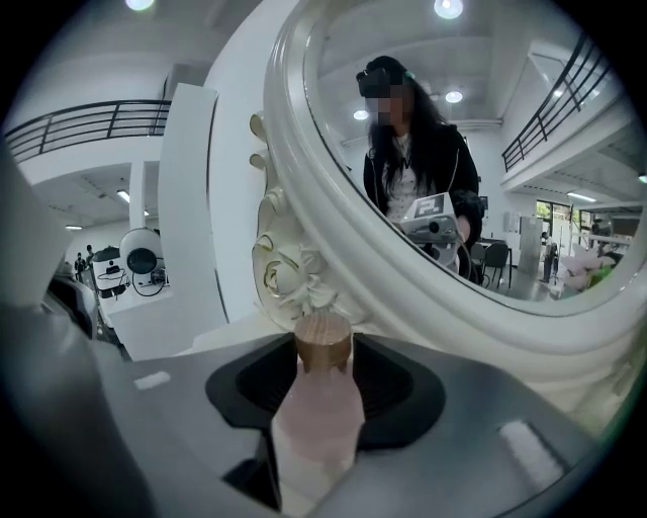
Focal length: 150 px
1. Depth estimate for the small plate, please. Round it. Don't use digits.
no small plate in this image
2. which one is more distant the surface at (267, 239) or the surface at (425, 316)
the surface at (267, 239)
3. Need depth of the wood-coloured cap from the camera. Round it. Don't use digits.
three inches
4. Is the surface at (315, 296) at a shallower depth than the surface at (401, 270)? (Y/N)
N
